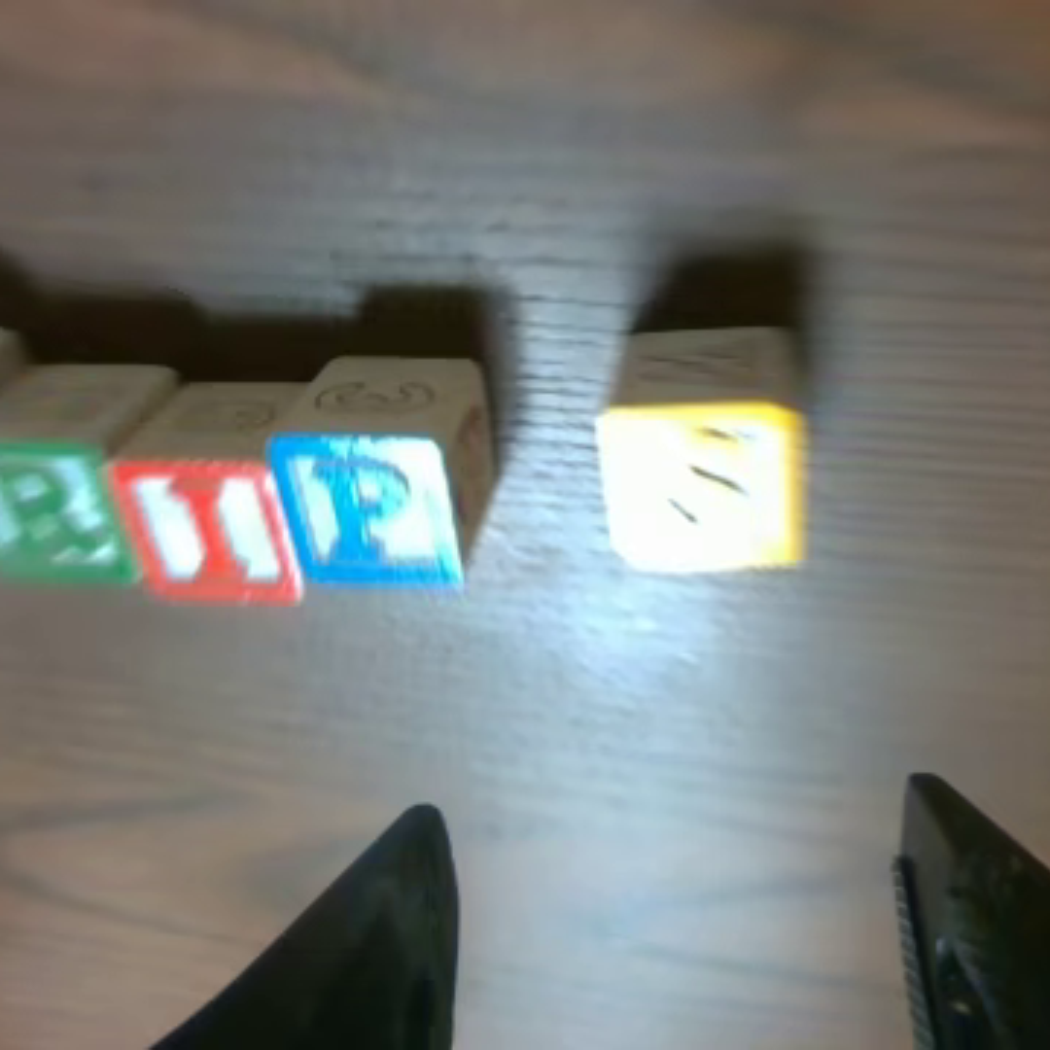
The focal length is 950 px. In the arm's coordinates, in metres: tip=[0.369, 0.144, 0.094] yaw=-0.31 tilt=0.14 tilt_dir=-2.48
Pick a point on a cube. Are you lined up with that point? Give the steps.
Cube: at (698, 424)
Spot straight below the gripper: (682, 507)
Gap right in the picture ≈ 0.002 m
Gap up in the picture ≈ 0.015 m
Picture right, in the arm's axes = (cos(yaw), sin(yaw)) = (cos(-0.31), sin(-0.31)) = (0.952, -0.305)
Picture up, in the arm's axes = (-sin(yaw), cos(yaw)) = (0.305, 0.952)
Move = gap right · picture right + gap up · picture up = 0.002 · (0.952, -0.305) + 0.015 · (0.305, 0.952) = (0.006, 0.014) m
Goal = tip + move = (0.369, 0.144) + (0.006, 0.014) = (0.375, 0.158) m
Length of the move = √(0.006² + 0.014²) = 0.015 m
Lined up (within 0.02 m)? 0.015 < 0.02, so yes
